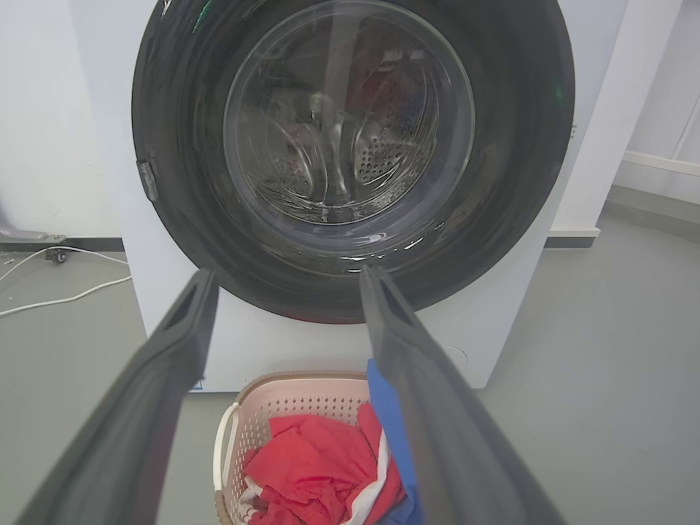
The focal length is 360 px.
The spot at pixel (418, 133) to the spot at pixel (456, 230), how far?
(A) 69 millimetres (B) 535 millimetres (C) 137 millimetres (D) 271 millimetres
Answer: (C)
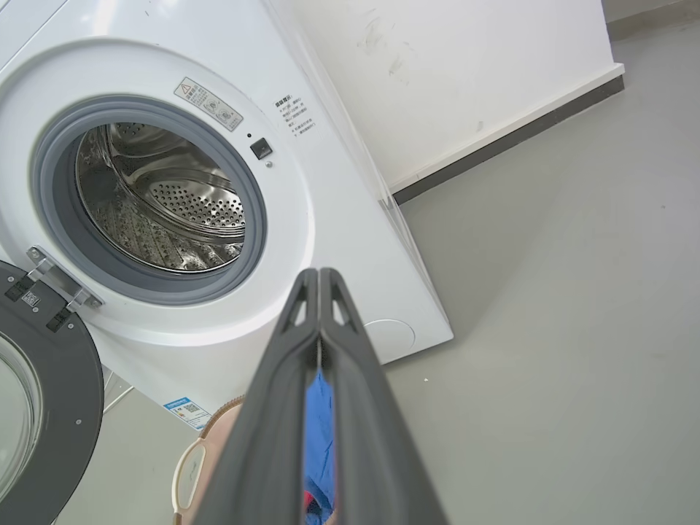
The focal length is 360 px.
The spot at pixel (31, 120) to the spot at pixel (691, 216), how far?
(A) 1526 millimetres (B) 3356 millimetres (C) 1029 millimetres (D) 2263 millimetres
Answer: (C)
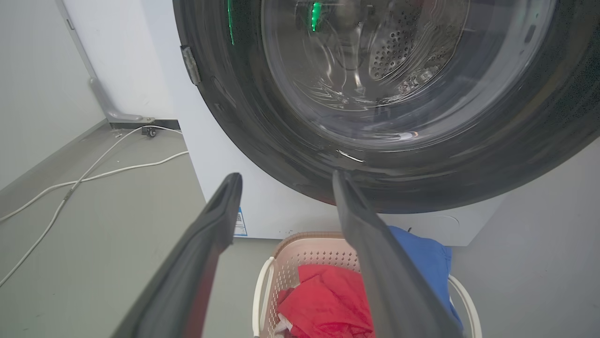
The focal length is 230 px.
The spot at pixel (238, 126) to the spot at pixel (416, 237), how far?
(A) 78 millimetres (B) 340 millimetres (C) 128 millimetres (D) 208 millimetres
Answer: (B)
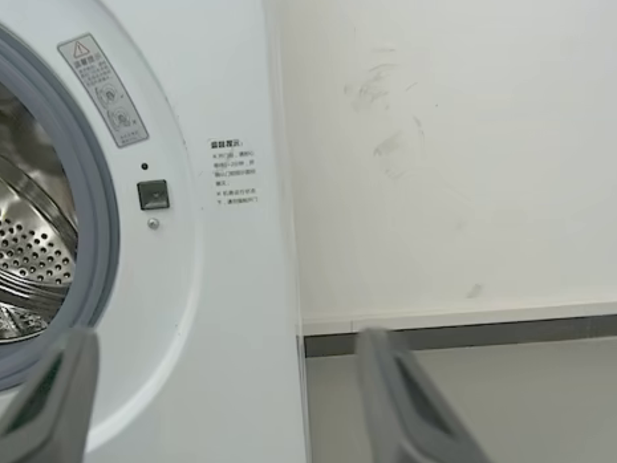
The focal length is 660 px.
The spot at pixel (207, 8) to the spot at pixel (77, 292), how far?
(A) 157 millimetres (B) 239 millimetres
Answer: (B)
